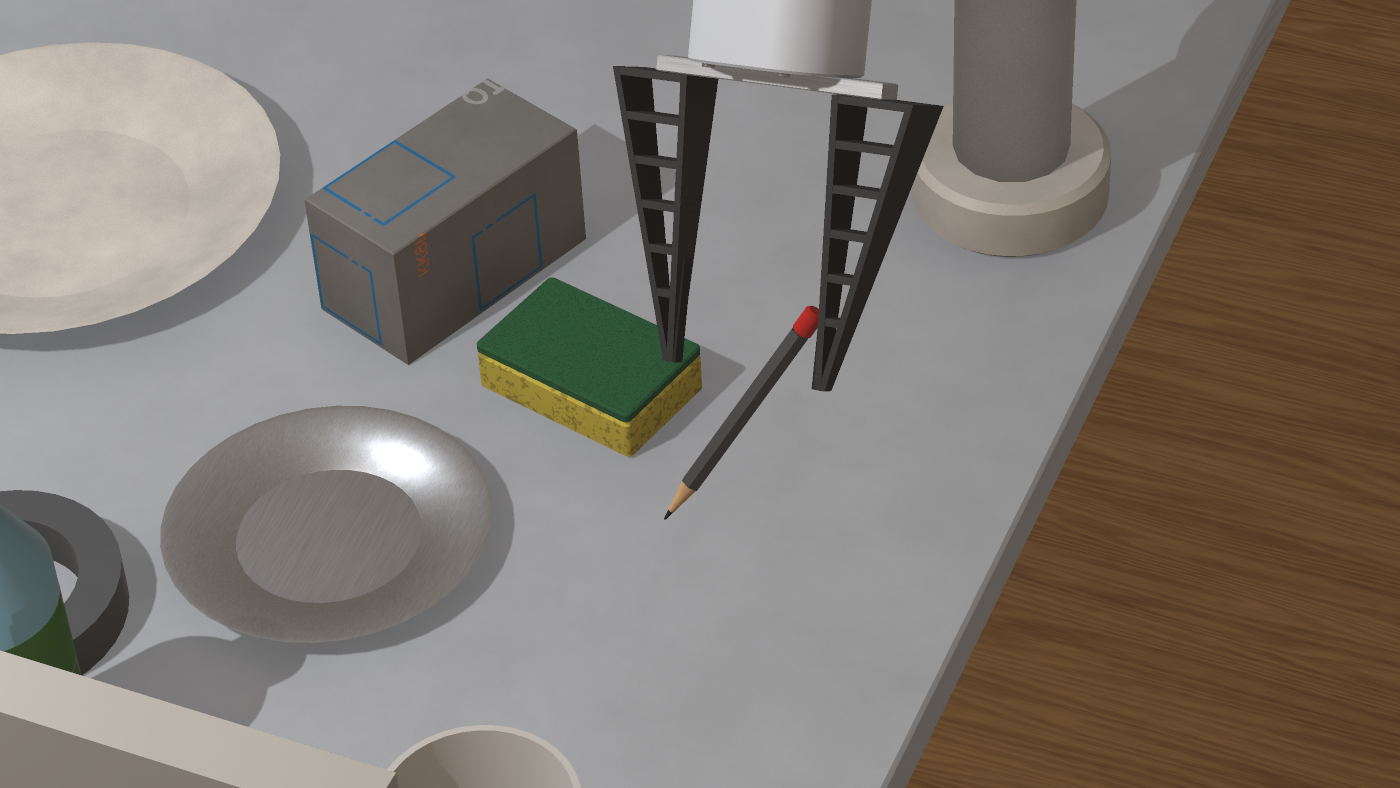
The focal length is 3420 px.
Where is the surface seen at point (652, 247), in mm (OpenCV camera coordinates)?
(-18, -55, 1287)

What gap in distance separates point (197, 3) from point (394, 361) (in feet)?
1.090

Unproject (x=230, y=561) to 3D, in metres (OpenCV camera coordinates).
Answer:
(-0.220, 0.079, 1.606)

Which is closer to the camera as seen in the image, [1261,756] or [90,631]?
[90,631]

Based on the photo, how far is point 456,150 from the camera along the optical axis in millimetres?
1714

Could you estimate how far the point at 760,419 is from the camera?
167.1 centimetres

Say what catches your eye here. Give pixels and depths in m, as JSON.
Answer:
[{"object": "box", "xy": [446, 220], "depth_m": 1.677}, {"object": "plate", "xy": [326, 524], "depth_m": 1.624}]

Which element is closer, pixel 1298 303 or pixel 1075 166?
pixel 1075 166

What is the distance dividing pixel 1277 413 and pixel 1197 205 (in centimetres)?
27.9

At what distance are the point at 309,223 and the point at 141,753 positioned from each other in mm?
788

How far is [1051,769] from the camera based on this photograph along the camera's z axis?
2.631m

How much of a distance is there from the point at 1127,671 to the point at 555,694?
4.027 ft

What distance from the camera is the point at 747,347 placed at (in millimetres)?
1709

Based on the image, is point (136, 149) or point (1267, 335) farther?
point (1267, 335)

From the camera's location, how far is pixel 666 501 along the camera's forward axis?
1.632m

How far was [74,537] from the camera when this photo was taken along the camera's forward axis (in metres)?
1.597

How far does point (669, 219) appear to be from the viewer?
1.783m

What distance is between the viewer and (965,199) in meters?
1.733
